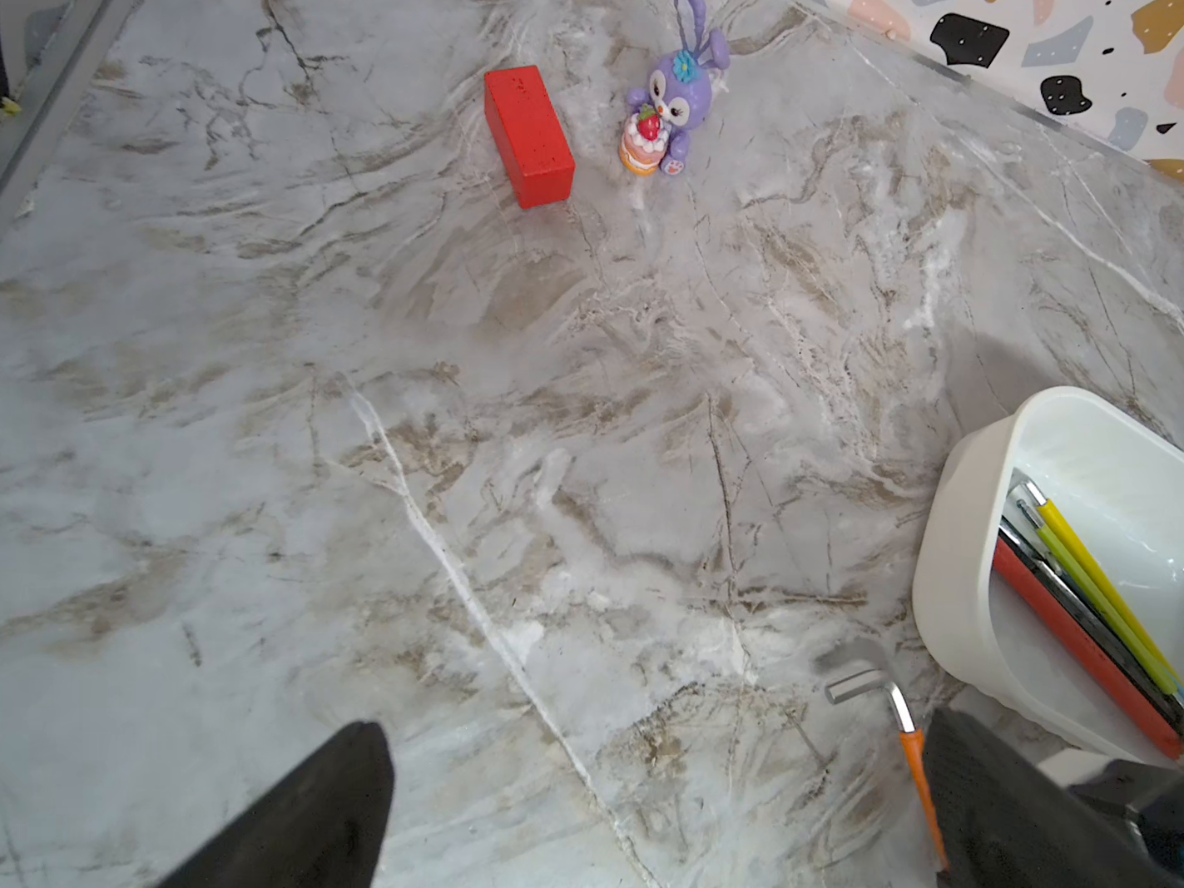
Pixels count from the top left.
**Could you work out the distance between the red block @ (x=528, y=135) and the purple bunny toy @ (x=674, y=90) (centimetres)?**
~7.9 cm

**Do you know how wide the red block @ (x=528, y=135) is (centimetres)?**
Somewhere near 3.5 cm.

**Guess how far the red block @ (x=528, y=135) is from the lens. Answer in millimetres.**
The depth is 285 mm.

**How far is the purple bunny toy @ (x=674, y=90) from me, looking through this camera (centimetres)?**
It's roughly 29.2 cm from the lens.

